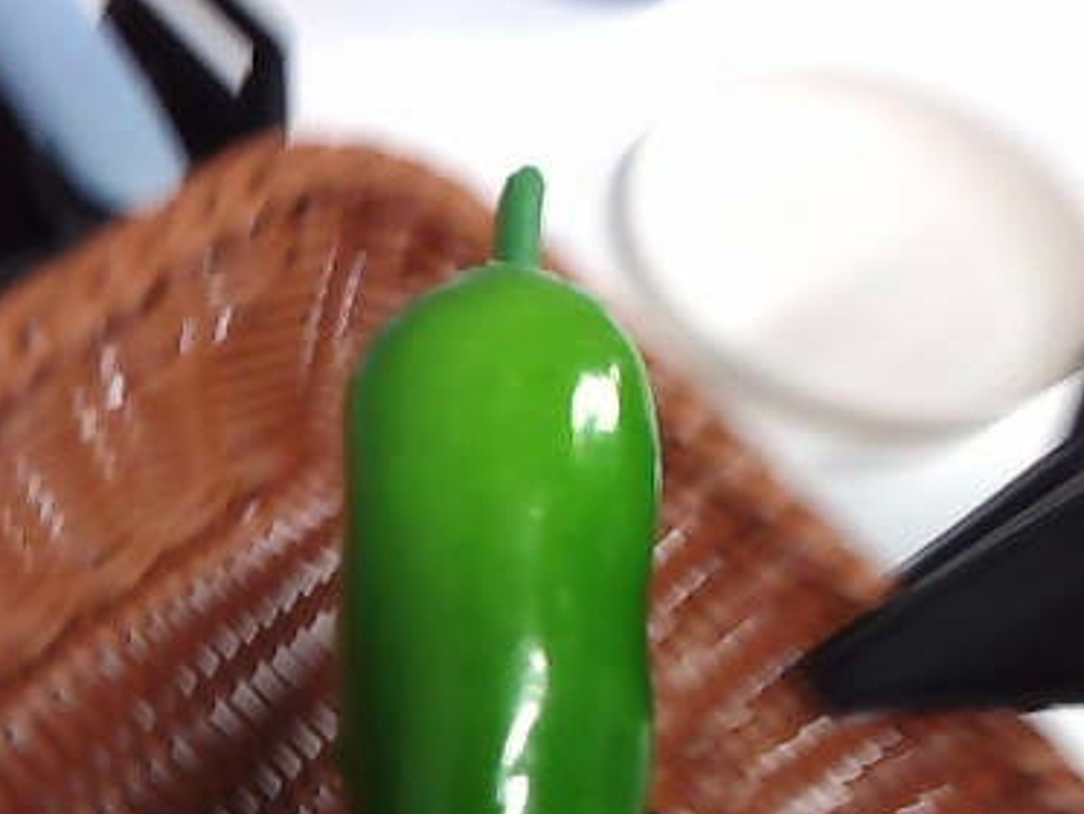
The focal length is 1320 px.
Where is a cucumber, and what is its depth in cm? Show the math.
Pixel: (504, 774)
Edge pixels: (343, 735), (651, 730)
Span in the image = √((651 - 343)² + (735 - 730)²) = 308 px
Actual span ≈ 2.6 cm
Depth = focal length · actual span / span in the image = 1320 · 2.6 / 308 = 11.1 cm
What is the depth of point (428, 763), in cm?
10.6
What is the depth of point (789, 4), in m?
0.64
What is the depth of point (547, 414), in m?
0.10
